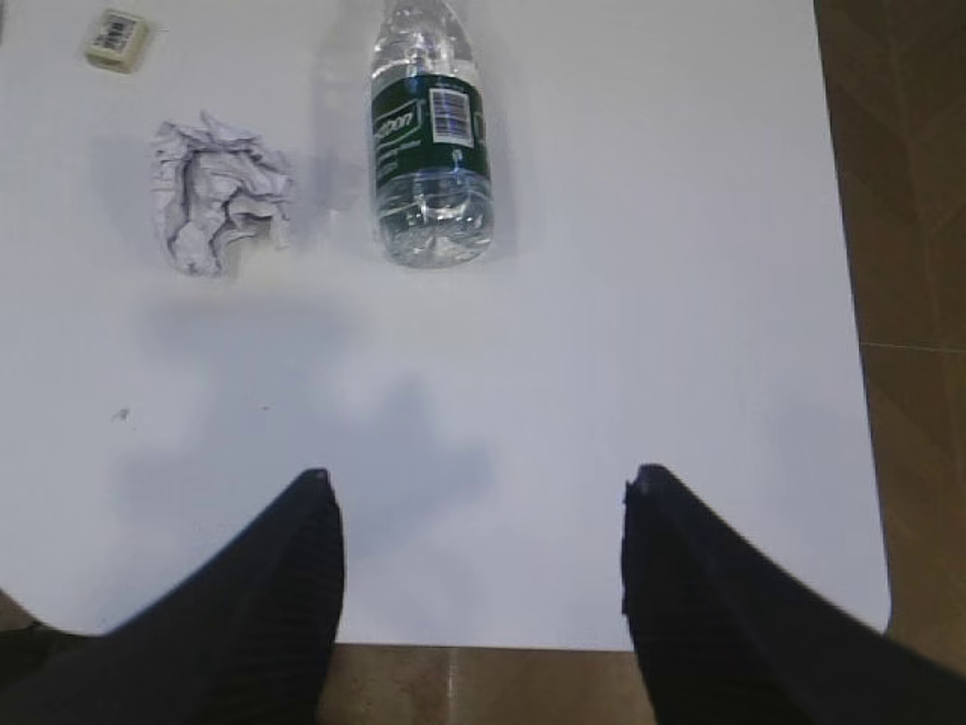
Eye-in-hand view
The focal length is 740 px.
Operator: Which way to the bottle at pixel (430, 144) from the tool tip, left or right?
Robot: left
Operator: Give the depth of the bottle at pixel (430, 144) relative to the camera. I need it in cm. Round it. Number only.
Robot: 36
